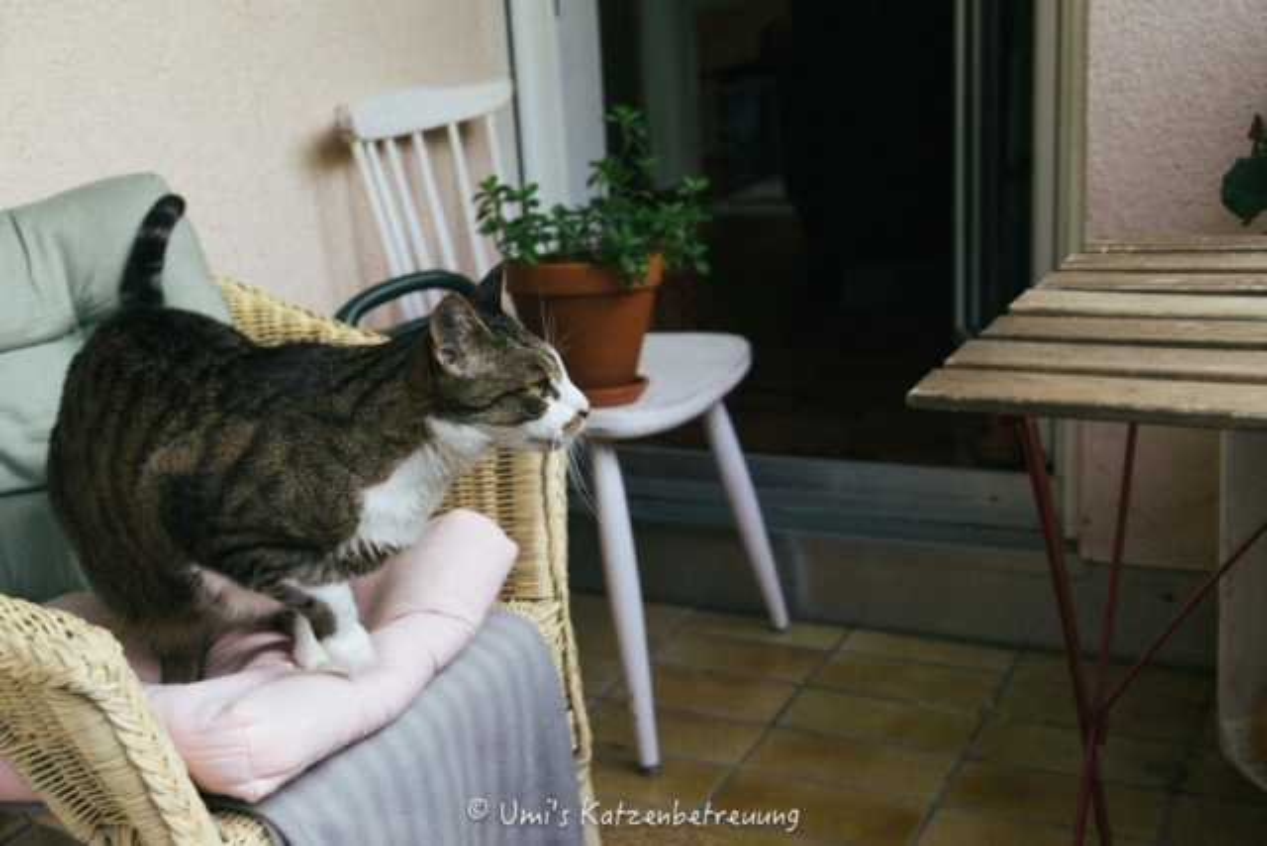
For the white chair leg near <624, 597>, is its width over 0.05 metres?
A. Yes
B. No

B.

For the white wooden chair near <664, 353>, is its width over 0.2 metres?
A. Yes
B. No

A.

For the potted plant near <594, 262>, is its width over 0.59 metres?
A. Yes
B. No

B.

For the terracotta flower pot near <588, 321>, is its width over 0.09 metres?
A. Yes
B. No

A.

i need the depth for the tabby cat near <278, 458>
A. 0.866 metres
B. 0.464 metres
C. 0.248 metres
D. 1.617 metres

D.

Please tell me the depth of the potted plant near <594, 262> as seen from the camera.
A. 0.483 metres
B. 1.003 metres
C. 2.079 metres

C.

